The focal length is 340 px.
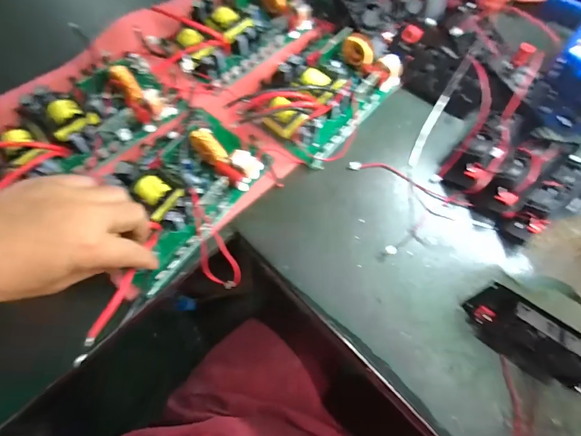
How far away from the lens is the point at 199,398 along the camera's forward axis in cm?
45.9

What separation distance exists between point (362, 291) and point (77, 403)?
3.304 ft

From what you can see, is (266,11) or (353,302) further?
(266,11)

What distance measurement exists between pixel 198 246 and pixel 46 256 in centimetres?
15.3

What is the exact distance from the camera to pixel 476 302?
1.141ft

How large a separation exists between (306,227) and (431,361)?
18.9 cm

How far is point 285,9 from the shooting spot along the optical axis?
0.510 metres

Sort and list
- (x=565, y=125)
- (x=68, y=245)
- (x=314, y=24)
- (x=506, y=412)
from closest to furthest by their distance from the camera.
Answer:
(x=68, y=245) → (x=506, y=412) → (x=565, y=125) → (x=314, y=24)

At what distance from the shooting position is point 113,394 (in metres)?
0.991

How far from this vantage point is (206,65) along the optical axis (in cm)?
47.1

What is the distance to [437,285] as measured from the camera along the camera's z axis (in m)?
0.369

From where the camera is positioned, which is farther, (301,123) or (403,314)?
(301,123)

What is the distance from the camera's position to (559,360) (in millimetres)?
310

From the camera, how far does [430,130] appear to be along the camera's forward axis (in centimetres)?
43.4

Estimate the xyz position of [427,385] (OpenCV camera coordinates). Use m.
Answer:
(0.135, 0.165, 0.333)

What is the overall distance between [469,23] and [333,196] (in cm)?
32.9

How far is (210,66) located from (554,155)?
17.44 inches

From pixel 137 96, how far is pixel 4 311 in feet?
1.740

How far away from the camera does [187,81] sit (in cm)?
44.9

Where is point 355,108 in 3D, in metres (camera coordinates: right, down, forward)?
(0.082, -0.138, 0.428)

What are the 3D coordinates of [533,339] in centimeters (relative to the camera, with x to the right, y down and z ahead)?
(22.7, 11.3, 31.7)

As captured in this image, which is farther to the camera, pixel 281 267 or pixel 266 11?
pixel 266 11

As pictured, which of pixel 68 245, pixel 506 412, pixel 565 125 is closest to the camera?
pixel 68 245
